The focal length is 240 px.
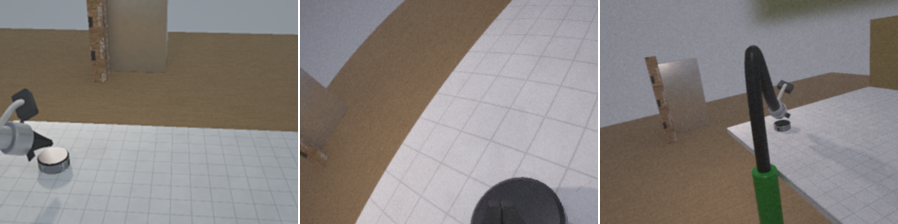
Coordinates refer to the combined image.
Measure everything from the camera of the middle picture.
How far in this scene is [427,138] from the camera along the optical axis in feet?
1.127

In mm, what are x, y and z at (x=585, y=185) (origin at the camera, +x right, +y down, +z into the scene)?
(125, 64, 187)

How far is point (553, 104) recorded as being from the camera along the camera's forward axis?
10.32 inches

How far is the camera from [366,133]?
2166mm

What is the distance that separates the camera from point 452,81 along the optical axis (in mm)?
394

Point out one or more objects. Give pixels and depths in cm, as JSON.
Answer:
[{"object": "can", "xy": [531, 208], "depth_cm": 17.1}]

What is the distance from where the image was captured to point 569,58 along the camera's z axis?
0.292 metres

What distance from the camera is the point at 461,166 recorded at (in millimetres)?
279

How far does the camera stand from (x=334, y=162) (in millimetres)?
2250

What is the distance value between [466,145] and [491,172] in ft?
0.186

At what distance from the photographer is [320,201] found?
2023mm

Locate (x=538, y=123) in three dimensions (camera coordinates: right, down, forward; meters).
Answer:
(0.101, 0.011, 0.258)
